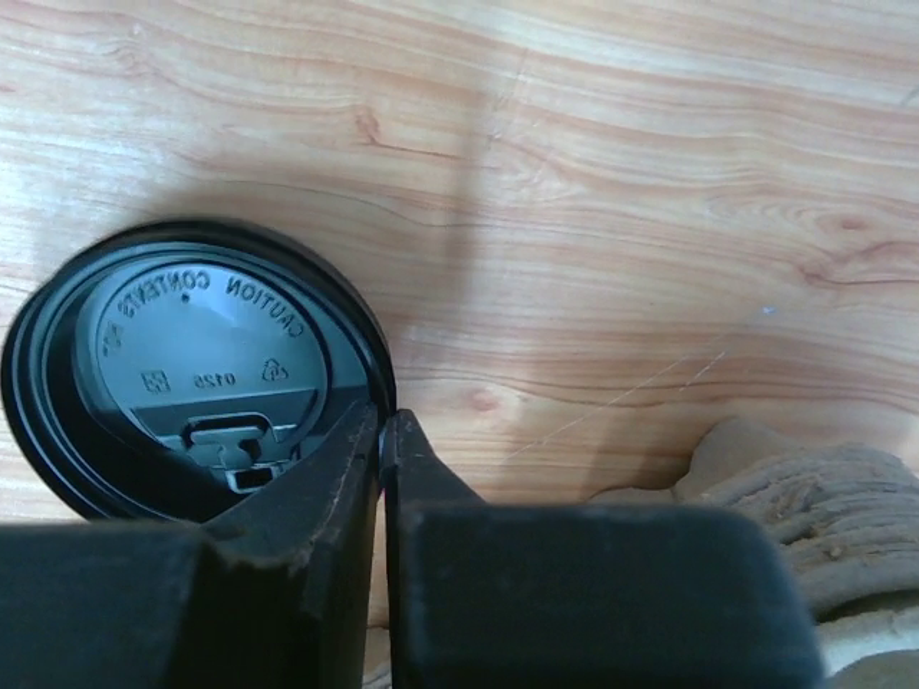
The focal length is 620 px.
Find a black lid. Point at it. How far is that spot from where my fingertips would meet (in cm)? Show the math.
Where the fingertips would meet: pixel (381, 415), depth: about 14.9 cm
Black lid: pixel (194, 352), depth: about 15.6 cm
Forward = object depth - fingertip depth = 15.6 - 14.9 = 0.7 cm
Right of the fingertips: about -4.7 cm
Down from the fingertips: about -1.5 cm
Distance = sqrt(forward^2 + right^2 + down^2) = sqrt(0.7^2 + (-4.7)^2 + (-1.5)^2) = 5.0 cm
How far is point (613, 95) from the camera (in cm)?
14.1
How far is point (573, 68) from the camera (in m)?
0.138
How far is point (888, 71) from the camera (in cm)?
14.0
